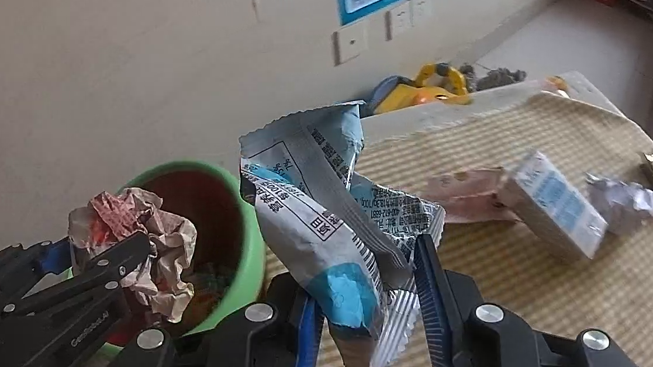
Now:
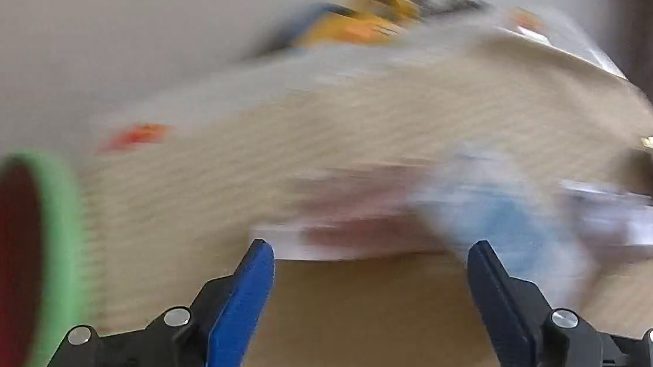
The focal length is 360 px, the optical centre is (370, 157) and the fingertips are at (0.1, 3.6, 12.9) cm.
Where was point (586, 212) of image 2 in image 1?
[604, 194]
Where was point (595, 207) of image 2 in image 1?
[610, 190]
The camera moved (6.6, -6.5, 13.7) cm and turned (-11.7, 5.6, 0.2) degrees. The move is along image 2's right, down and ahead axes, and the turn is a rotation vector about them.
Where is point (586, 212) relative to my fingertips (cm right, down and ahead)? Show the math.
Match in image 1: (604, 194)
Lens distortion: significant, but it mostly cancels in the depth
Corrected for the turn = (604, 194) rotated by (11.7, -5.6, -0.2) degrees = (557, 119)
Disparity in y = 119 - 212 = -93 px
Pixels from centre = 119 - 157 = -38 px
Depth = (focal length · move down - pixels from centre · move ahead) / disparity = (360 · (-6.5) - (-38) · 13.7) / (-93) = (-2340 - (-520.6)) / (-93) = -1819.4 / (-93) = 19.6 cm
Right of the camera ≈ 13.7 cm
Down from the camera ≈ 3.5 cm
From the fingertips = (right, down, depth) - fingertips = (13.7, 3.5, 19.6) - (0.1, 3.6, 12.9) = (13.6, -0.1, 6.7) cm
If I closed now, would that point be between the fingertips? no
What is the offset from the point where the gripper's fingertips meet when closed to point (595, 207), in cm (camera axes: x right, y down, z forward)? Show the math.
Match in image 1: (610, 190)
Lens distortion: significant, but it mostly cancels in the depth
Corrected for the turn = (610, 190) rotated by (11.7, -5.6, -0.2) degrees = (563, 116)
Disparity in y = 116 - 207 = -91 px
Pixels from centre = 116 - 157 = -41 px
Depth = (focal length · move down - pixels from centre · move ahead) / disparity = (360 · (-6.5) - (-41) · 13.7) / (-91) = (-2340 - (-561.7)) / (-91) = -1778.3 / (-91) = 19.5 cm
Right of the camera ≈ 14.3 cm
Down from the camera ≈ 3.2 cm
From the fingertips = (right, down, depth) - fingertips = (14.3, 3.2, 19.5) - (0.1, 3.6, 12.9) = (14.2, -0.4, 6.6) cm
If I closed now, would that point be between the fingertips? no
